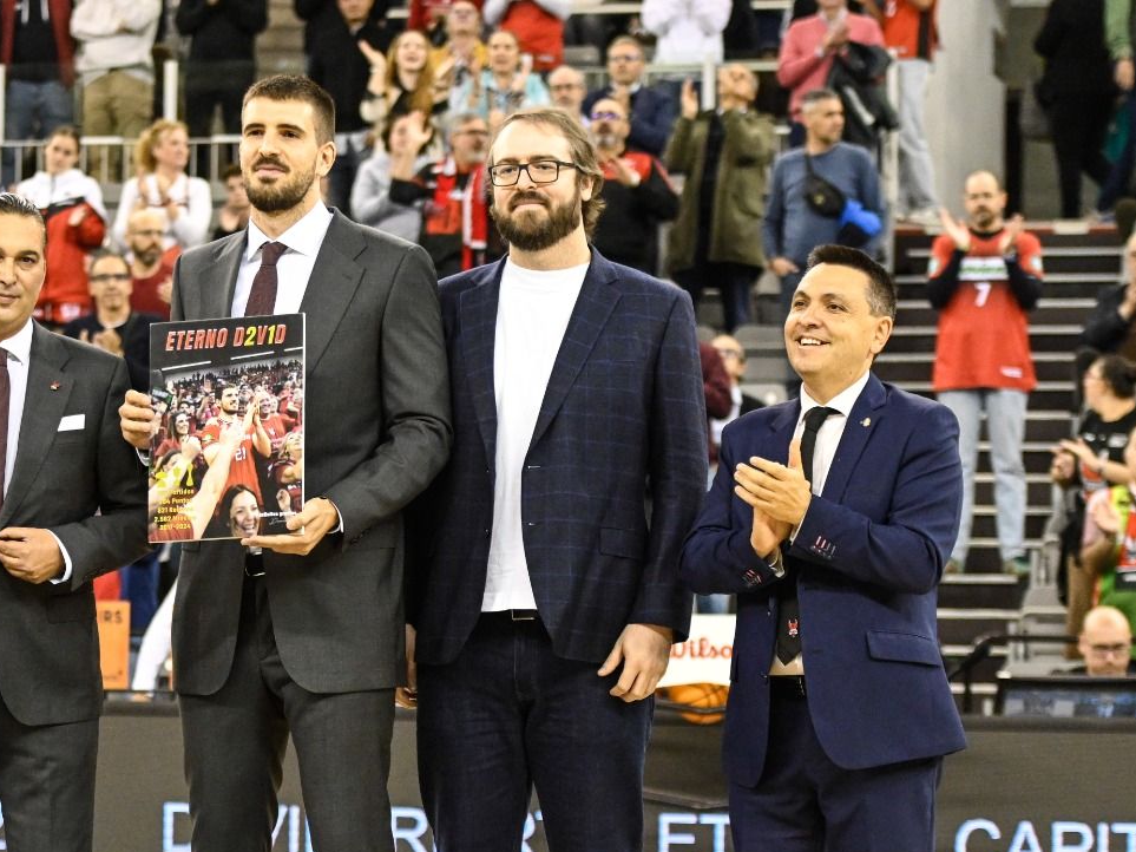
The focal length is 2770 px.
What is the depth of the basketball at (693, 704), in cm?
1109.4
